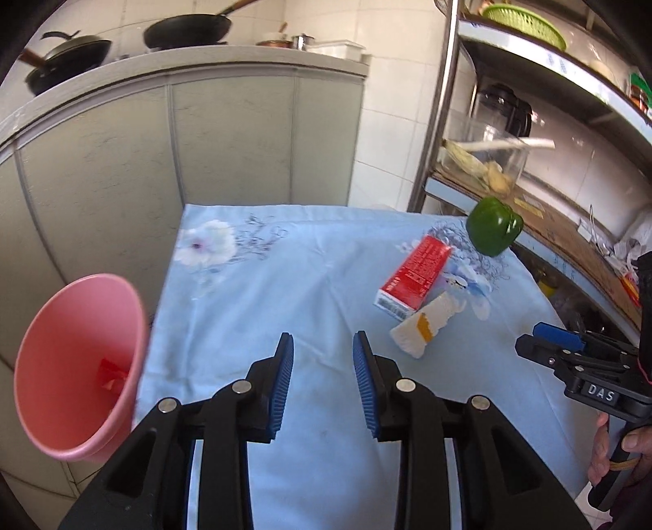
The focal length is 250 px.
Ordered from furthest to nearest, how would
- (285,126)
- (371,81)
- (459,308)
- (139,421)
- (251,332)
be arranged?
(371,81) > (285,126) > (459,308) > (251,332) > (139,421)

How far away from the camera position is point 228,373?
6.92 inches

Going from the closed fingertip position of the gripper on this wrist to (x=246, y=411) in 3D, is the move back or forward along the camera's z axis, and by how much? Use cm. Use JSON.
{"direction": "back", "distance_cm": 6.2}

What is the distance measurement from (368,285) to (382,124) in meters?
0.89

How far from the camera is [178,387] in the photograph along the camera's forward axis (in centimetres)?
15.6

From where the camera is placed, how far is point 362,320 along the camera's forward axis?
0.755 feet

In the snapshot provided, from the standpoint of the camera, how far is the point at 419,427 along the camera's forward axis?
58 millimetres

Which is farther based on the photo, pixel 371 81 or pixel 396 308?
pixel 371 81

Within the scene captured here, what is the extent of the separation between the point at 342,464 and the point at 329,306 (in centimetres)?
14.2

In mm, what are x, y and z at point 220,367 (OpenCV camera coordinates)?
(-82, 72, 178)

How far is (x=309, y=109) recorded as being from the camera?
701 millimetres

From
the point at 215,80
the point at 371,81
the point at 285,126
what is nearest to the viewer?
the point at 215,80

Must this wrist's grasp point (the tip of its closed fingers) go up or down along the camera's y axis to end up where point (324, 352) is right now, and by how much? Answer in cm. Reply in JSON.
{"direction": "down", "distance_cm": 2.8}

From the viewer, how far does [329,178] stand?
39.18 inches

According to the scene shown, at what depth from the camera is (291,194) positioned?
875mm

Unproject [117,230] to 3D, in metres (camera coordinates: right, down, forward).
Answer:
(-0.503, -0.113, 0.451)

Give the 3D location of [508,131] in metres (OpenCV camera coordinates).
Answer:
(0.495, -0.390, 0.451)

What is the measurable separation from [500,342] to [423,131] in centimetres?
84.8

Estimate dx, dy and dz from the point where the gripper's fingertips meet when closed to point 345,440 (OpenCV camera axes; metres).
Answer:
(0.015, 0.080, 0.018)

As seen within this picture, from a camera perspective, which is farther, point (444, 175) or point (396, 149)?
point (396, 149)

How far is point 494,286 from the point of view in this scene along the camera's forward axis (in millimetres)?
284

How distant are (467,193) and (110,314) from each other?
65.4cm

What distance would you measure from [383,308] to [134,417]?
240 mm

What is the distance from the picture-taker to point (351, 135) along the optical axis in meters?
0.94

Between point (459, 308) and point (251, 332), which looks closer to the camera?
point (251, 332)

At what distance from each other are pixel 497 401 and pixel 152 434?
251 mm

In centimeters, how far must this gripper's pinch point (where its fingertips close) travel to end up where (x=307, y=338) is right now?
8.2
